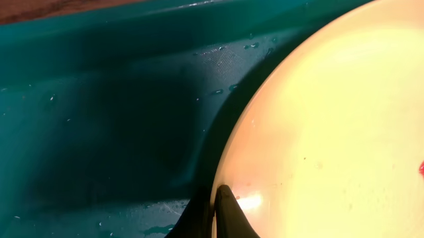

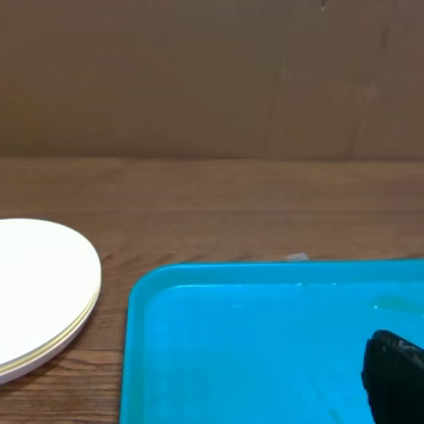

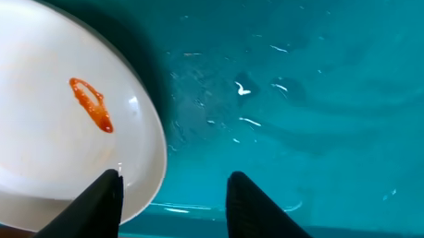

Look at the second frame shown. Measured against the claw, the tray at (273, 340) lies right.
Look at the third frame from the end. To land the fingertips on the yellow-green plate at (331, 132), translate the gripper 2 inches right, 1 inch up and 1 inch forward.
